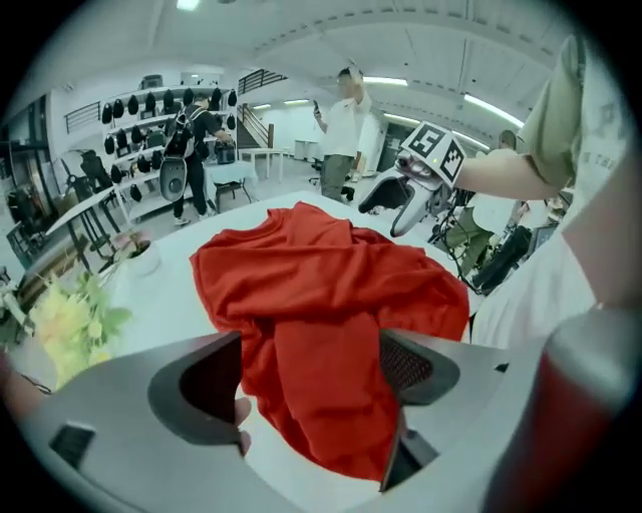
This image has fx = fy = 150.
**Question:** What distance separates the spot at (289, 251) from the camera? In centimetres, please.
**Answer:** about 23.1 centimetres

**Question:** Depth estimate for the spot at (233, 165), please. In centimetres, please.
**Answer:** about 163.5 centimetres

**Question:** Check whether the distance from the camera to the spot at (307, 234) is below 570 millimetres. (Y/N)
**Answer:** Y

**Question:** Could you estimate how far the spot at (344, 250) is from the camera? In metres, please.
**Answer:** about 0.240 metres

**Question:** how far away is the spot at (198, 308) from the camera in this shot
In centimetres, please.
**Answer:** about 17.0 centimetres

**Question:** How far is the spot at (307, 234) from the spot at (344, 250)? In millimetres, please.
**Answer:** about 90 millimetres

